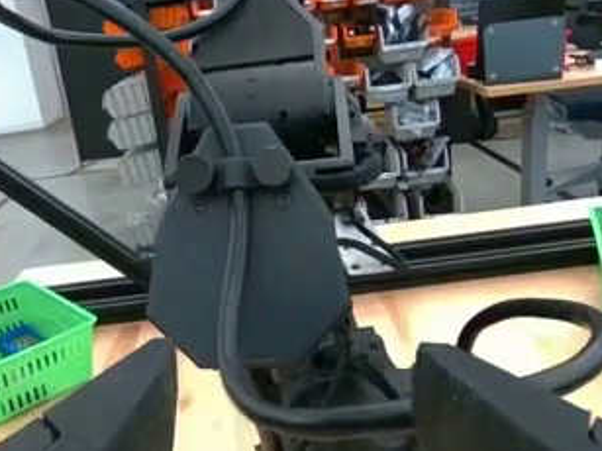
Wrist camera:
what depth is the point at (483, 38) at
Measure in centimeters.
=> 209.1
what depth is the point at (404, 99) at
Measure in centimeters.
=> 218.6
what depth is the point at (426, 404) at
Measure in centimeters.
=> 10.0
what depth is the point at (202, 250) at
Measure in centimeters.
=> 19.1
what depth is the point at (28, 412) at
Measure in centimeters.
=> 48.1
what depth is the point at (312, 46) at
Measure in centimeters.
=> 27.2
